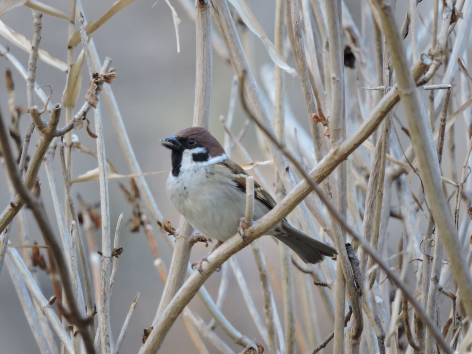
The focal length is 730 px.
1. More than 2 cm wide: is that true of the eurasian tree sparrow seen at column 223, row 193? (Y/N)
Y
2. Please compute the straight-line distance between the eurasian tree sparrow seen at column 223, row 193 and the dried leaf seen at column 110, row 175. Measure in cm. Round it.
9 cm
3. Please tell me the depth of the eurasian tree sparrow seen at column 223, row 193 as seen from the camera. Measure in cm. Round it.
49 cm
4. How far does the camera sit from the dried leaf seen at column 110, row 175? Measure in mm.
425 mm
